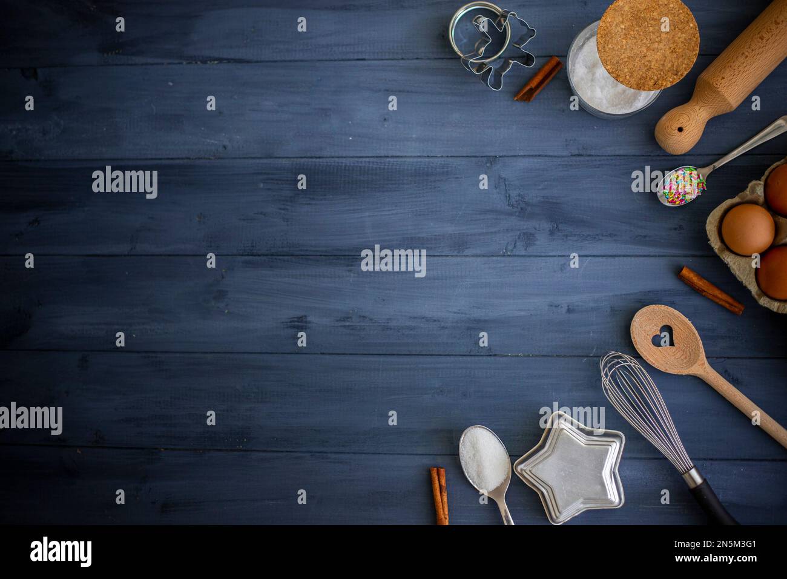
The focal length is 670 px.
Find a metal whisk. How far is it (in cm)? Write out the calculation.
Location: (655, 424)
Endpoints: (605, 355), (726, 524)
Size in pixels = √((726 − 605)² + (524 − 355)²) = 208 px
True size ≈ 19.4 cm
Distance from the camera = focal length × true size / size in pixels = 670 × 19.4 / 208 = 62.5 cm
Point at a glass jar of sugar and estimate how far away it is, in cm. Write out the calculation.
Location: (601, 81)
Endpoints: (571, 42), (629, 115)
Size in pixels = √((629 − 571)² + (115 − 42)²) = 93 px
True size ≈ 8.6 cm
Distance from the camera = focal length × true size / size in pixels = 670 × 8.6 / 93 = 62.0 cm
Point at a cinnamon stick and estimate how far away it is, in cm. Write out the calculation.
Location: (710, 291)
Endpoints: (680, 271), (742, 311)
Size in pixels = √((742 − 680)² + (311 − 271)²) = 74 px
True size ≈ 6.8 cm
Distance from the camera = focal length × true size / size in pixels = 670 × 6.8 / 74 = 61.6 cm
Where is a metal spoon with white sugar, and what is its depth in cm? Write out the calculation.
Location: (487, 465)
Endpoints: (471, 426), (511, 524)
Size in pixels = √((511 − 471)² + (524 − 426)²) = 106 px
True size ≈ 9.8 cm
Distance from the camera = focal length × true size / size in pixels = 670 × 9.8 / 106 = 61.9 cm
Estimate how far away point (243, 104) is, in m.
0.650
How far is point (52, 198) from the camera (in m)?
0.662
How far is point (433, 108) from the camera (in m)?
0.637
